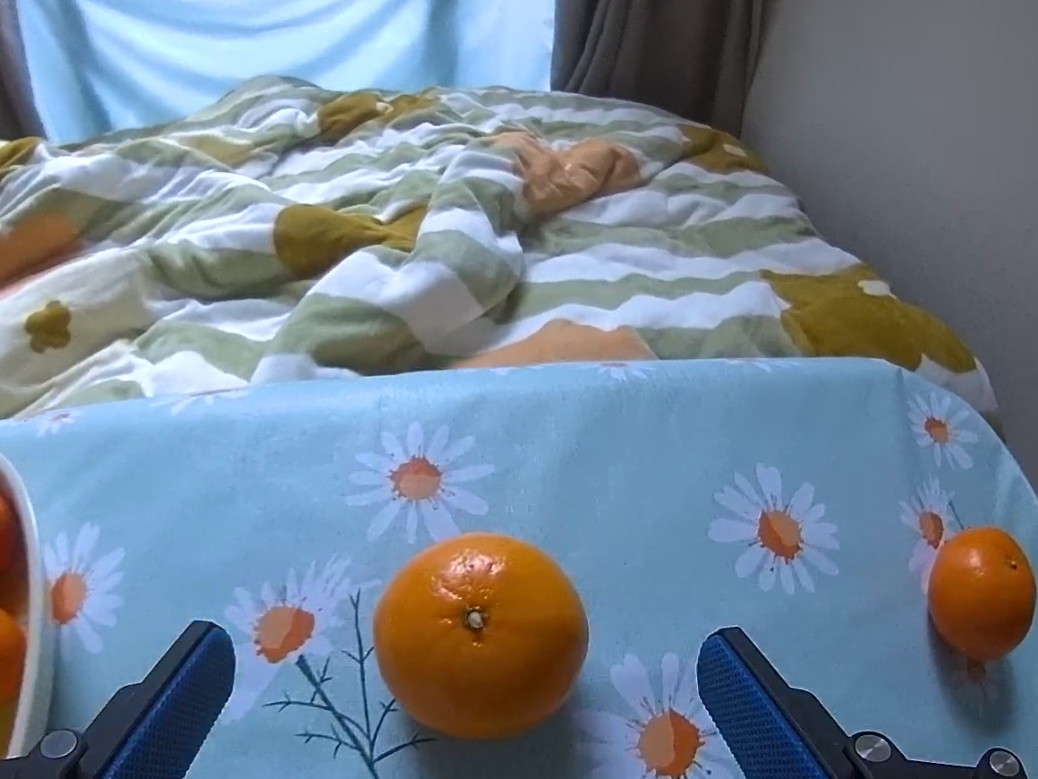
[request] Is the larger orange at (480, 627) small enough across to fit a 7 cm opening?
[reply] Yes
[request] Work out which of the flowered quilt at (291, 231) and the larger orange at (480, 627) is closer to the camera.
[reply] larger orange
